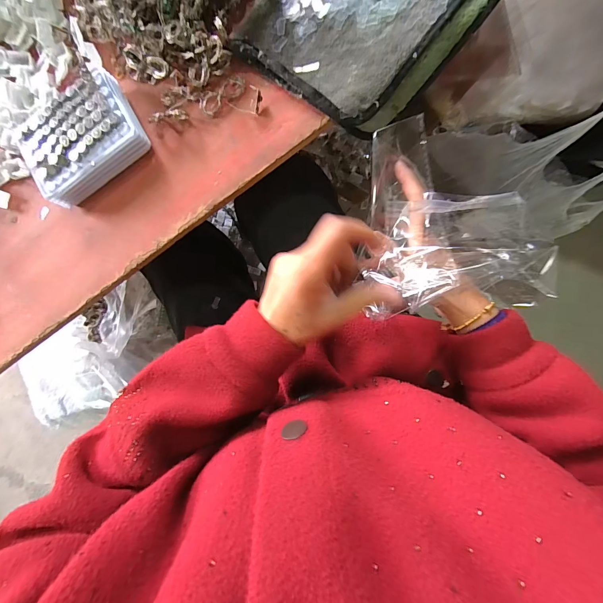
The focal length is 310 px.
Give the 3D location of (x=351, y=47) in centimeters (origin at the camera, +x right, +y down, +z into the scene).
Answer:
(4.8, -24.6, 30.5)

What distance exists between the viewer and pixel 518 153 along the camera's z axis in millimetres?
491

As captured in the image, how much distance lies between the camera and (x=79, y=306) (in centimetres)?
37.0

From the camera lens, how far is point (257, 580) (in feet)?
0.45

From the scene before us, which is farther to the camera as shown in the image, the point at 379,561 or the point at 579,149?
the point at 579,149

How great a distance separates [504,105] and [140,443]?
36.06 inches

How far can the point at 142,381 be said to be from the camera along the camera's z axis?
0.891 ft

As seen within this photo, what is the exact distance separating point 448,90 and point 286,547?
0.67 meters

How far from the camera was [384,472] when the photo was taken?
0.667 feet

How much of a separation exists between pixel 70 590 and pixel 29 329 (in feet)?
1.09

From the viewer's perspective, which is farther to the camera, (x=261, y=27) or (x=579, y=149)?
(x=579, y=149)

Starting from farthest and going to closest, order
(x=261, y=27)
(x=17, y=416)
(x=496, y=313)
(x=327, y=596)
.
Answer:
(x=17, y=416) → (x=261, y=27) → (x=496, y=313) → (x=327, y=596)

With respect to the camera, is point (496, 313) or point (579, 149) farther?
point (579, 149)

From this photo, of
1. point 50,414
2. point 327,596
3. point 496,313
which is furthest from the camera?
point 50,414

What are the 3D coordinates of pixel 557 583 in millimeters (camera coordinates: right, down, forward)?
(116, 127, 142)

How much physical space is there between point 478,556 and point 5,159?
1.950 ft

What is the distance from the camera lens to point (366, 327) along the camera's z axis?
357 mm

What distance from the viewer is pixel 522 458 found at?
18.3cm

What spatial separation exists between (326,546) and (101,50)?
0.51 metres

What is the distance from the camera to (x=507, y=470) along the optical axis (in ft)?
0.59

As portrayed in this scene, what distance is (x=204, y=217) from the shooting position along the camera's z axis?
349mm

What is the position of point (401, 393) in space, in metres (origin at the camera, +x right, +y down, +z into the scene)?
(0.079, 0.073, 0.248)

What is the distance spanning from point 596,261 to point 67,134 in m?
1.04
